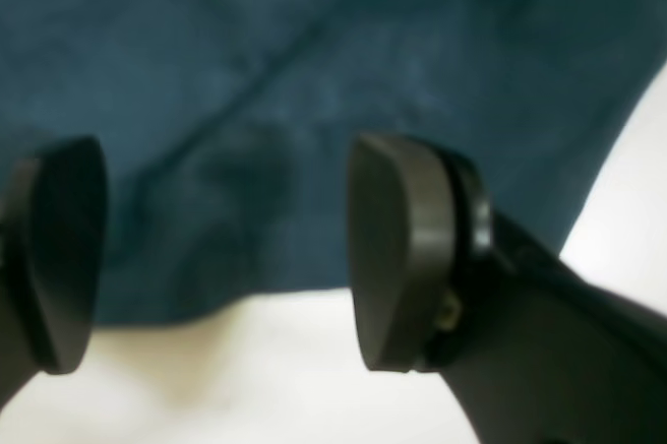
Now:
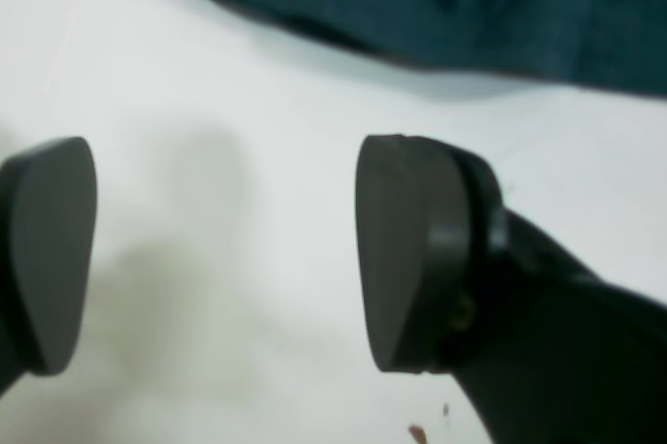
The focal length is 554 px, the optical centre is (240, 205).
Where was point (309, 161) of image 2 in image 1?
[46, 419]
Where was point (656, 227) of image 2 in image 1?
[381, 412]
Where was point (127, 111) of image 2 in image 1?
out of view
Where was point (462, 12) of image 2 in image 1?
[136, 254]
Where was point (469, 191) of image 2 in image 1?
on the gripper
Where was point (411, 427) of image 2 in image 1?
out of view
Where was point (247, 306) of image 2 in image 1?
out of view
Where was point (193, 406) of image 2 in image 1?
out of view
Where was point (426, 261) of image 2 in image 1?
on the gripper
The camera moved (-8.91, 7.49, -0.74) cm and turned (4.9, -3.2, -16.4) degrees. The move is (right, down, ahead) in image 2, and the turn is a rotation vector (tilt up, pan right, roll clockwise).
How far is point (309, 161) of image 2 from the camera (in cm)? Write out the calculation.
In image 1: (46, 419)
Lens distortion: small
Corrected for the turn = (46, 419) rotated by (-4.9, 3.2, 16.4) degrees = (15, 409)
Parallax in x = 15 - 309 = -294 px
Pixels from centre = 15 - 240 = -225 px
Depth = (focal length * move right - pixels from centre * move ahead) / parallax = (554 * (-8.91) - (-225) * (-0.74)) / (-294) = (-4936.14 - 166.5) / (-294) = -5102.64 / (-294) = 17.4 cm
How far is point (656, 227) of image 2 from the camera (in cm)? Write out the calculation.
In image 1: (381, 412)
Lens distortion: small
Corrected for the turn = (381, 412) rotated by (-4.9, 3.2, 16.4) degrees = (345, 509)
Parallax in x = 345 - 656 = -311 px
Pixels from centre = 345 - 240 = 105 px
Depth = (focal length * move right - pixels from centre * move ahead) / parallax = (554 * (-8.91) - 105 * (-0.74)) / (-311) = (-4936.14 - (-77.7)) / (-311) = -4858.44 / (-311) = 15.6 cm
